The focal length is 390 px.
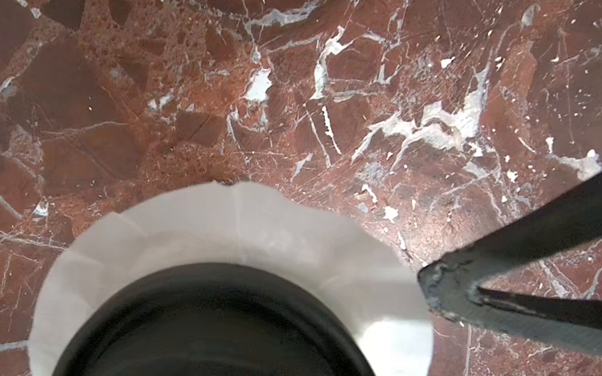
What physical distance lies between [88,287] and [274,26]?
0.211 metres

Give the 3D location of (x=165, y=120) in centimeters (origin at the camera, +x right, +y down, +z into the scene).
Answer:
(-9.1, -4.3, 25.6)

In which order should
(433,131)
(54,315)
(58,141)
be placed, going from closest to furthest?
1. (54,315)
2. (58,141)
3. (433,131)

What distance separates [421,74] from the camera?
0.288m

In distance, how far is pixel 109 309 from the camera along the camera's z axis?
0.276 feet

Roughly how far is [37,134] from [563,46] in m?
0.344

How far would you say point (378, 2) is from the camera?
27.4 centimetres

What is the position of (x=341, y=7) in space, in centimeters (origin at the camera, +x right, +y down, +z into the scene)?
(2.1, -10.3, 27.0)

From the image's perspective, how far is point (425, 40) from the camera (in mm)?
285

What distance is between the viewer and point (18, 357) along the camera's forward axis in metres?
0.256

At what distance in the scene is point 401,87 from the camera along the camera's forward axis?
28.6 cm

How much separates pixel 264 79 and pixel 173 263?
0.624 ft

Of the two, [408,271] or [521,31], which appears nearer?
[408,271]

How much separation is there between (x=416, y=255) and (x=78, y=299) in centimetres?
25.9

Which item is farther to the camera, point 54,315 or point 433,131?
point 433,131

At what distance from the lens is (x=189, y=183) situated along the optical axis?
0.265 metres

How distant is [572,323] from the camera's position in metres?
0.123

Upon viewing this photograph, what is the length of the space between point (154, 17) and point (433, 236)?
0.237 metres

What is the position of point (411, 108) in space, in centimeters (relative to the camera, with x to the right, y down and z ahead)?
(6.7, -4.7, 29.0)

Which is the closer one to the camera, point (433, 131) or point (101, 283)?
point (101, 283)

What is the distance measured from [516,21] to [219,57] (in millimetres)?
185

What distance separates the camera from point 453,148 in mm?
301

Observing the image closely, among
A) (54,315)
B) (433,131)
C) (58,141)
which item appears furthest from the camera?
(433,131)
